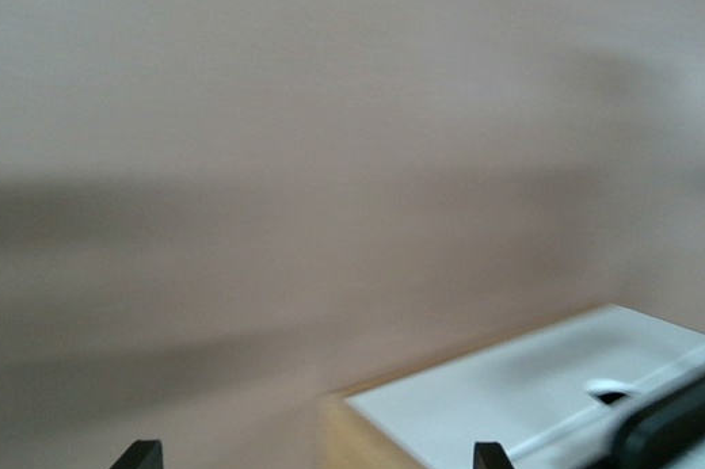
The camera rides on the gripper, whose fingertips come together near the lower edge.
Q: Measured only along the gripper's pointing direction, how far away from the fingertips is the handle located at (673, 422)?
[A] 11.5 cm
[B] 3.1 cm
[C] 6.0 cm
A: A
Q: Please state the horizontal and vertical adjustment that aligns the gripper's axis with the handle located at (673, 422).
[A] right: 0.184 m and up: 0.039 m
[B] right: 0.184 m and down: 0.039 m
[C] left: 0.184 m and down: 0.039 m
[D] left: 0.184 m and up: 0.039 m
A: B
